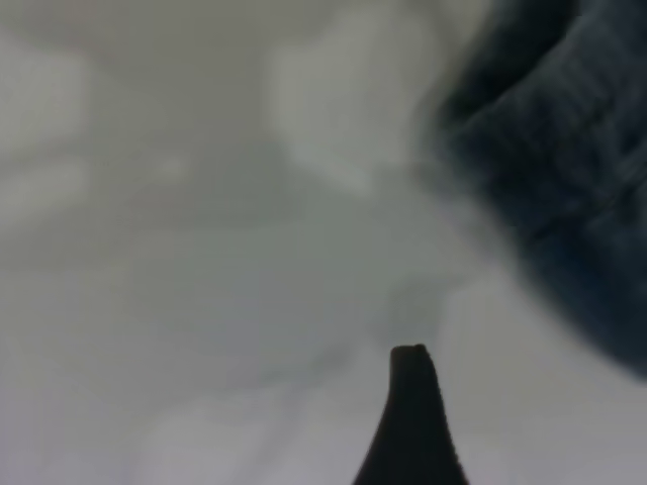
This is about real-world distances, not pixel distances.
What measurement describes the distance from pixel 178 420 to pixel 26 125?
8.3 centimetres

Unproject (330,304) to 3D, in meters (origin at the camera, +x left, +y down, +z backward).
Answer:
(0.000, 0.015, -0.172)

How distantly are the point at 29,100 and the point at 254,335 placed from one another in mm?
79

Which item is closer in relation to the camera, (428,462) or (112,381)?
(428,462)

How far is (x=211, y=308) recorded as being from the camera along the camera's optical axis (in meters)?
0.16

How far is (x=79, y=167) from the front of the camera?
0.15 metres

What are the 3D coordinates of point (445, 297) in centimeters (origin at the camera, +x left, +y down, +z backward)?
(-3.3, 1.4, -18.0)

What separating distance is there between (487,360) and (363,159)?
7.2 cm

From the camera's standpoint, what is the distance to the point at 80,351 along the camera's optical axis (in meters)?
0.16

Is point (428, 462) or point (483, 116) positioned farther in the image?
point (483, 116)

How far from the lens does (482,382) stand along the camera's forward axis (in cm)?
18.7

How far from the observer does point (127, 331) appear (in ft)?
0.52

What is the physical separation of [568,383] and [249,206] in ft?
0.38

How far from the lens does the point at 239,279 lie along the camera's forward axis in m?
0.16

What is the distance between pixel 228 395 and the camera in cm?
16.8

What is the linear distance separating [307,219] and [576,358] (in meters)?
0.10

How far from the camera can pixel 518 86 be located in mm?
176

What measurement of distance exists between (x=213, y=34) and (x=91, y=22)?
0.03 metres

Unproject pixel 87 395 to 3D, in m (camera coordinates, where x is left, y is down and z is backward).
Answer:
(0.062, 0.037, -0.159)

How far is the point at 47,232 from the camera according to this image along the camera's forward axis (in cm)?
15.1
